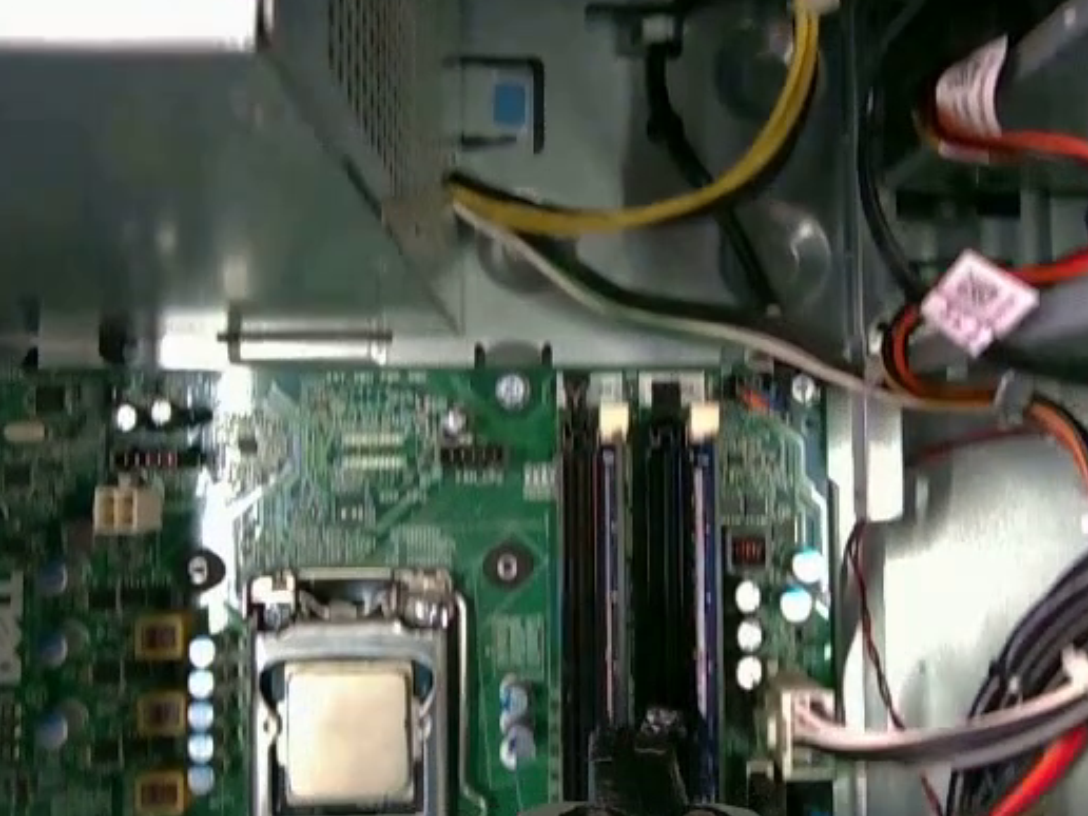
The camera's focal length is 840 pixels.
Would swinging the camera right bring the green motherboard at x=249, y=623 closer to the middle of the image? no
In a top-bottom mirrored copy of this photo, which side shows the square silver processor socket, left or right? left
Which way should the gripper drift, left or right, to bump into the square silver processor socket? left
